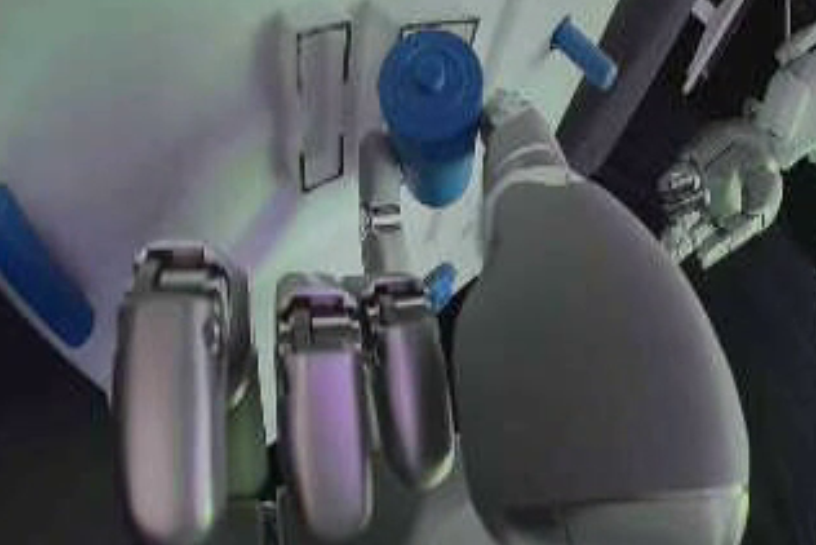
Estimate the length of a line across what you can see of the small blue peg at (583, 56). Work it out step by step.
Physical size ≈ 4.6 cm
Edges: (555, 28), (613, 86)
Size in pixels = sqrt((613 - 555)^2 + (86 - 28)^2) = 82 px
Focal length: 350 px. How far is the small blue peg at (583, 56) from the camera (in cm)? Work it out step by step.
Distance from the camera = focal length * physical size / size in pixels = 350 * 4.6 / 82 = 19.6 cm
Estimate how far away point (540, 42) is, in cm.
20.4
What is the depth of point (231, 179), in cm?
11.2
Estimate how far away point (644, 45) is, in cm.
39.6
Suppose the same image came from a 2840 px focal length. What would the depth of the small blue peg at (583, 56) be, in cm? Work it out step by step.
Distance from the camera = focal length * physical size / size in pixels = 2840 * 4.6 / 82 = 159.3 cm
